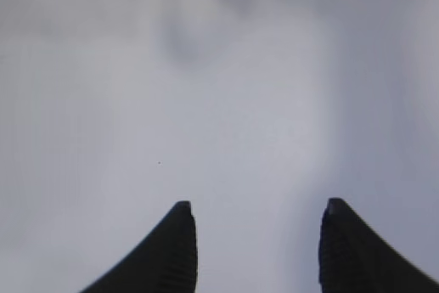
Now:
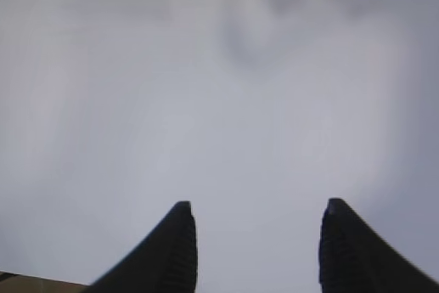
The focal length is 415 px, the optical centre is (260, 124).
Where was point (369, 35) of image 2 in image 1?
[278, 31]
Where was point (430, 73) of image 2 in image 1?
[342, 61]
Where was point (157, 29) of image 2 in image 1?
[66, 50]
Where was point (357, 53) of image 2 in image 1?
[269, 51]
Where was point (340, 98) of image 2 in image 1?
[261, 96]
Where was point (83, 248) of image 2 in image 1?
[29, 283]
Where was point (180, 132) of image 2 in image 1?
[108, 151]
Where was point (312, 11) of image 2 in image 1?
[219, 14]
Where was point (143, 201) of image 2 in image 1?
[82, 227]
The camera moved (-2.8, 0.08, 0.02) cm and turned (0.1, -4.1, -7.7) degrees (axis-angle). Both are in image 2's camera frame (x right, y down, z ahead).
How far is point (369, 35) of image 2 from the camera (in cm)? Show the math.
Same point in image 1: (278, 31)
Lens distortion: small
Corrected for the turn = (278, 31) rotated by (-0.1, 4.1, 7.7) degrees = (320, 36)
Shift in x = 320 − 369 = -49 px
Pixels from centre = 320 − 260 = 60 px
Depth = (focal length × move right − pixels from centre × move ahead) / shift = (415 × (-2.8) − 60 × 0.02) / (-49) = (-1162 − 1.2) / (-49) = -1163.2 / (-49) = 23.7 cm
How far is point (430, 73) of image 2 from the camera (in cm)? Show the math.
Same point in image 1: (342, 61)
Lens distortion: small
Corrected for the turn = (342, 61) rotated by (-0.1, 4.1, 7.7) degrees = (381, 74)
Shift in x = 381 − 430 = -49 px
Pixels from centre = 381 − 260 = 121 px
Depth = (focal length × move right − pixels from centre × move ahead) / shift = (415 × (-2.8) − 121 × 0.02) / (-49) = (-1162 − 2.42) / (-49) = -1164.42 / (-49) = 23.8 cm
